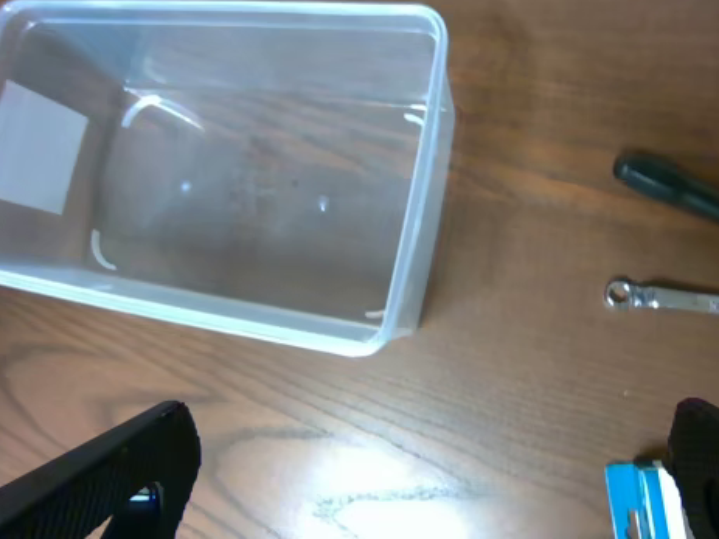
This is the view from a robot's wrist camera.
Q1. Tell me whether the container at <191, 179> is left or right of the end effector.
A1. The container at <191, 179>? left.

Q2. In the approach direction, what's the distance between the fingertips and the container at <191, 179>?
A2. Something like 31 cm.

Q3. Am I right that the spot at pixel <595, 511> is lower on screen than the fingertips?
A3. Yes.

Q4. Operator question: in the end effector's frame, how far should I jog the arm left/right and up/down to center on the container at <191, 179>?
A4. Move 19 cm to the left and 4 cm down.

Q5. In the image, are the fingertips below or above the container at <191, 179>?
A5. The fingertips appear below the container at <191, 179> in the image.

